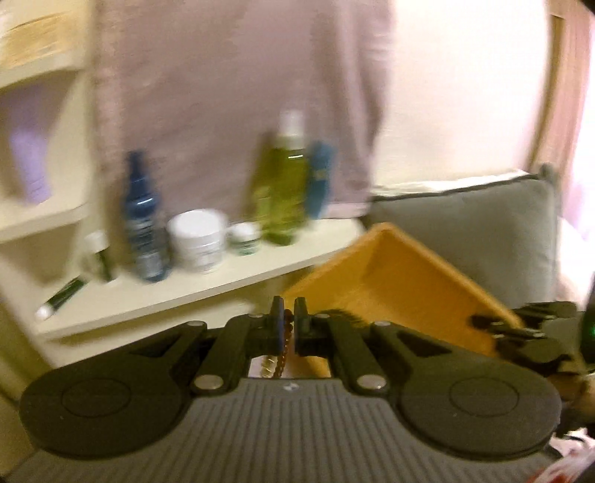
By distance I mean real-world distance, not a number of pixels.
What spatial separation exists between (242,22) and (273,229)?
0.267m

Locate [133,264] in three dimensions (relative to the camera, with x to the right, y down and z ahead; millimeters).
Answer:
(-202, 33, 310)

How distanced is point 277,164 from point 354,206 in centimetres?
20.7

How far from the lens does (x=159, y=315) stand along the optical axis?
1.209 feet

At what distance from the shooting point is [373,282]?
0.416m

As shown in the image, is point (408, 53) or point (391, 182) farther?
point (391, 182)

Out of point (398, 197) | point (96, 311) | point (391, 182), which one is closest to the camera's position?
point (96, 311)

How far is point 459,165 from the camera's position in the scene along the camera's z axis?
724mm

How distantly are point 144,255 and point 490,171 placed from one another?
1.071 m

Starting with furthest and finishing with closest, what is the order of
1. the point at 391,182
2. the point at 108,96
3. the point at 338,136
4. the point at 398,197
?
1. the point at 391,182
2. the point at 398,197
3. the point at 338,136
4. the point at 108,96

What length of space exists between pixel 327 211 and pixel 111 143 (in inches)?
13.31

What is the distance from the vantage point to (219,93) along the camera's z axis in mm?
272

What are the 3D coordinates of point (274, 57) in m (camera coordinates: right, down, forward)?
(-0.022, -0.216, 0.280)

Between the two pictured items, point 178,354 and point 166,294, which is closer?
point 178,354

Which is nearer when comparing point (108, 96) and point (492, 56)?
point (108, 96)

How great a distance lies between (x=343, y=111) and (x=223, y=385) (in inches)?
15.60

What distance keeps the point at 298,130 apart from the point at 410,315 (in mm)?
301

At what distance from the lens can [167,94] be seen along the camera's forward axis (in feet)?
0.794

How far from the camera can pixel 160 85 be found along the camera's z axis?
0.763ft

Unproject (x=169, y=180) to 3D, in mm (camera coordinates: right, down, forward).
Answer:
(-141, -66, 292)

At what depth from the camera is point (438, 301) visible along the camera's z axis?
1.135 ft

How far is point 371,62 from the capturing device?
352 mm

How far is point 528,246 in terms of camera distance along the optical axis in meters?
0.320
